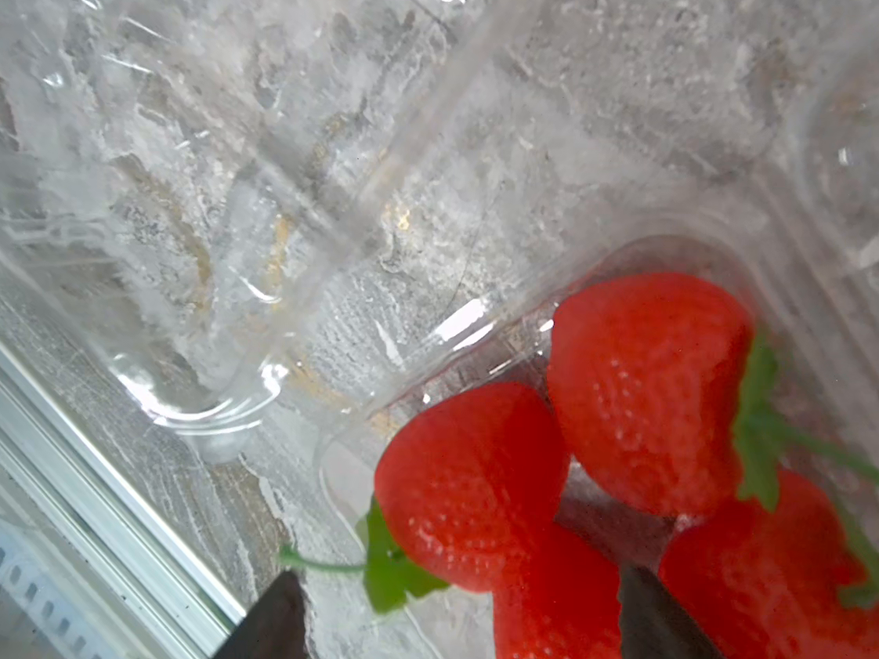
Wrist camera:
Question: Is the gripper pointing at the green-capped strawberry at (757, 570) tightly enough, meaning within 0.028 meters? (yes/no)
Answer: No.

